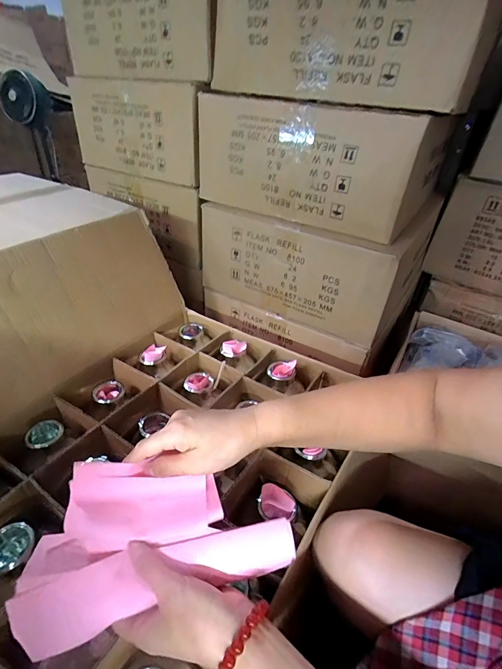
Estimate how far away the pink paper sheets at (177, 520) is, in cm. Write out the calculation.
Edge pixels: (10, 631), (290, 523)
Real span: about 28.4 cm
Span in pixels = sqrt((290 - 10)^2 + (631 - 523)^2) = 300 px
Focal length: about 350 px
Distance from the camera = focal length * real span / span in pixels = 350 * 28.4 / 300 = 33.1 cm
